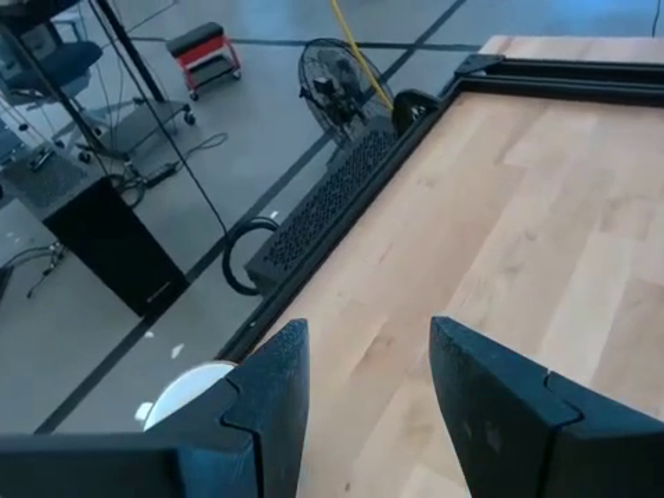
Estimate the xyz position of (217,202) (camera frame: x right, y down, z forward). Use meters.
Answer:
(-0.628, -0.254, 2.450)

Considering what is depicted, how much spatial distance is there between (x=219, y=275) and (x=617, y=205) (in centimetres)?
173.8

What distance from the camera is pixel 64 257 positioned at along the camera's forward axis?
8.007ft

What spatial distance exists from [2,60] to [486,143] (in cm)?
343.9

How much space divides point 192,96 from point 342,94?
2015 mm

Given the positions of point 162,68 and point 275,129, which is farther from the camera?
point 162,68

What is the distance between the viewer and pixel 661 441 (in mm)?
42

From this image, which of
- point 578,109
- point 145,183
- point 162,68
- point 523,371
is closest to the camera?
point 523,371

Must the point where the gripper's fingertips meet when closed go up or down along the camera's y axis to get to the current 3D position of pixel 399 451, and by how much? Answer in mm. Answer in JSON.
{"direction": "down", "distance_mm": 154}

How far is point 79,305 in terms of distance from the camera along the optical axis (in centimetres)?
212.8

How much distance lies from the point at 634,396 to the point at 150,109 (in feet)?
11.446

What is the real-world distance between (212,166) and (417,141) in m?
2.266

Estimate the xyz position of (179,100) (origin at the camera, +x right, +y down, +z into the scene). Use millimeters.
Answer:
(-1206, -1171, 3504)

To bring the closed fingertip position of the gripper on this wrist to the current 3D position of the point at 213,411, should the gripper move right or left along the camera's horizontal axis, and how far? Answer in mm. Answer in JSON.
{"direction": "left", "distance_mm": 25}

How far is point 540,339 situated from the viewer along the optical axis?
42.0 centimetres

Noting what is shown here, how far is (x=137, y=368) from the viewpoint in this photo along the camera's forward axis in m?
1.761

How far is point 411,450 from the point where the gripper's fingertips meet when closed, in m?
0.317

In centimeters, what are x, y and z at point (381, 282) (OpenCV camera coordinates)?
(5.6, 3.9, 51.7)

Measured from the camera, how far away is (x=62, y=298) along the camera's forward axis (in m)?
2.206

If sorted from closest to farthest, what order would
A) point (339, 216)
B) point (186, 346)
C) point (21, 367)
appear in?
point (339, 216) < point (186, 346) < point (21, 367)

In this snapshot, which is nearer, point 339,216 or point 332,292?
point 332,292

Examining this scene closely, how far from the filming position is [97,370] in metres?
1.814

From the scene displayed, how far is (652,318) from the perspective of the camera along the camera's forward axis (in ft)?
1.331

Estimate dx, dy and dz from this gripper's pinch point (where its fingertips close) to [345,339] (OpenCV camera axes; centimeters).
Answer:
(0.5, 7.6, 36.7)

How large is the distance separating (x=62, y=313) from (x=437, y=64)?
2626mm

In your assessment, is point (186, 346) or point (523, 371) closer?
point (523, 371)

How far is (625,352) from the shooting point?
0.391m
